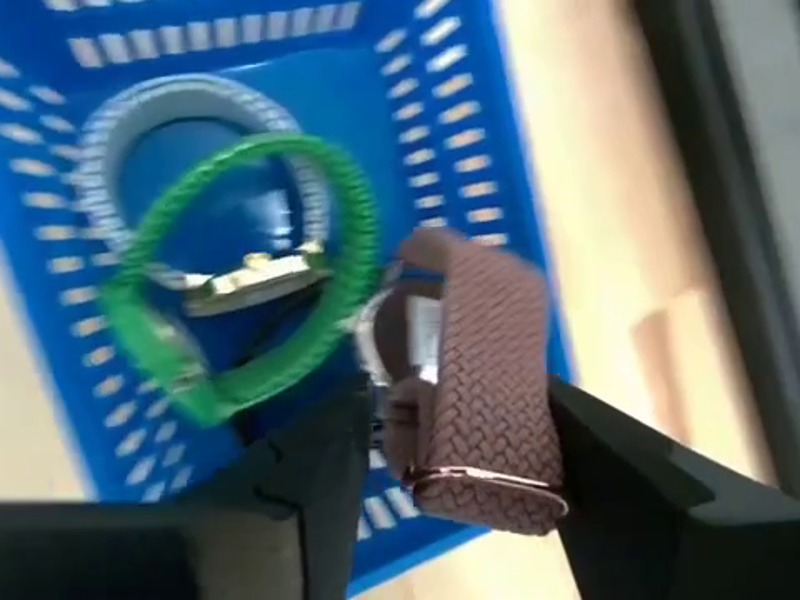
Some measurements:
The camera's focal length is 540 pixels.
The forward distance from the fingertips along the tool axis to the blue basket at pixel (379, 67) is 3.5 inches.
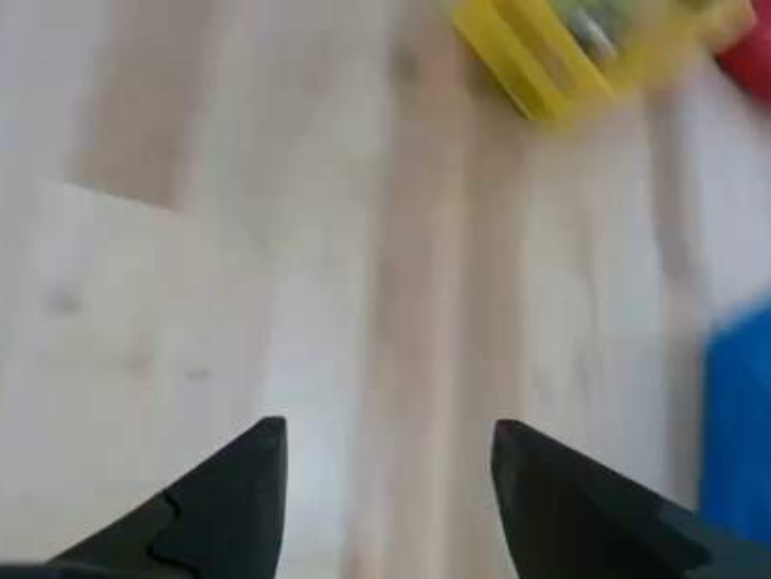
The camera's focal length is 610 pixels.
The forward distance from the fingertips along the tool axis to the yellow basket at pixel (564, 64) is 9.1 inches.
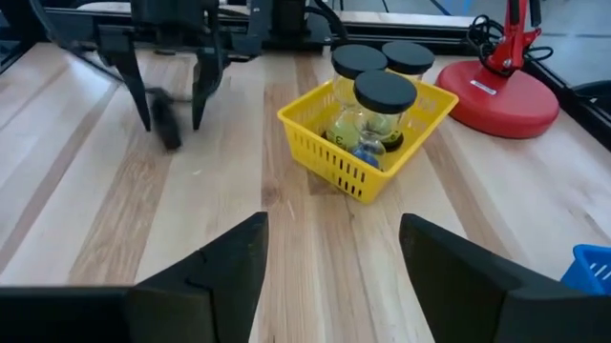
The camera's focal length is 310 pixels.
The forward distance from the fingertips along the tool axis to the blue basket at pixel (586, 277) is 2.2 inches.
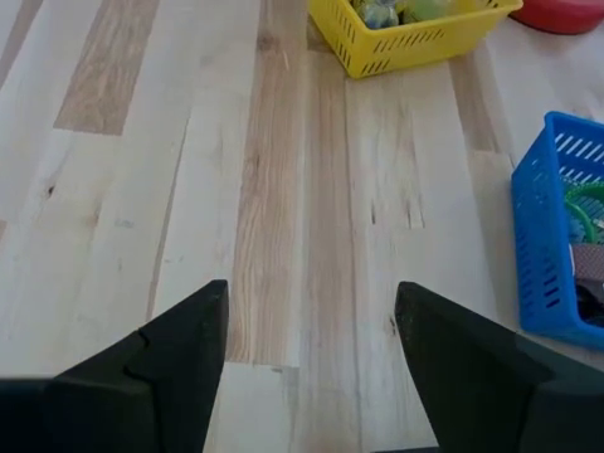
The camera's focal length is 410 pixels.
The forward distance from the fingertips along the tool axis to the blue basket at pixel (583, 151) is 7.8 inches.
